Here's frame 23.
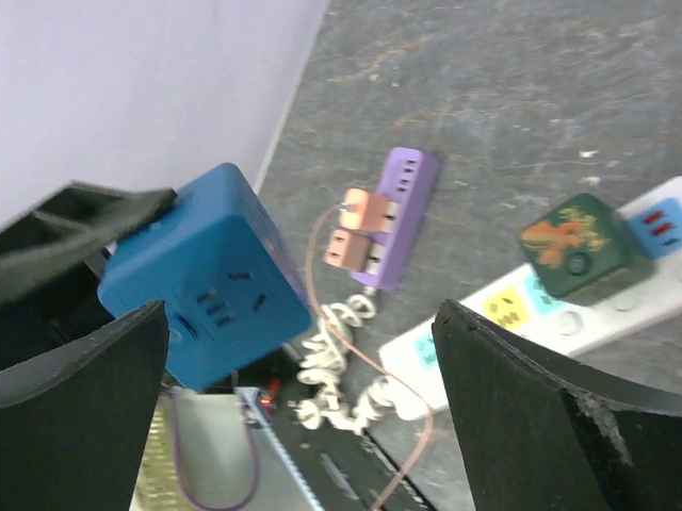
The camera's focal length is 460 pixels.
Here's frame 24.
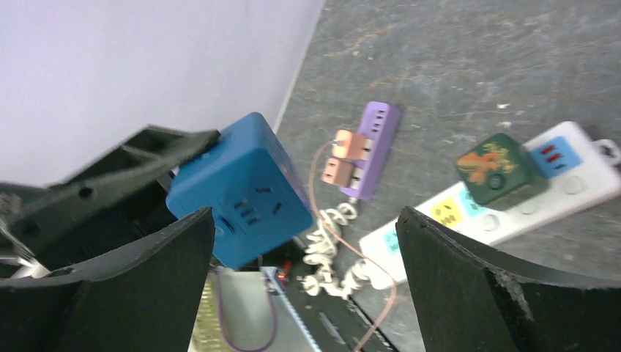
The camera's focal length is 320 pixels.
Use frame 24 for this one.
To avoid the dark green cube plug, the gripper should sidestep left.
